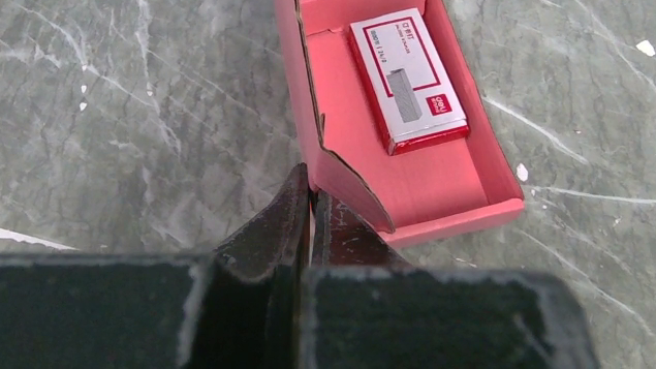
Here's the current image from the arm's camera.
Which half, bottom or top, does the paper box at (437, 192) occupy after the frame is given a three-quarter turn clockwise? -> Top.
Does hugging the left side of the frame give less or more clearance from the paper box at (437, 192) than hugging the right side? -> More.
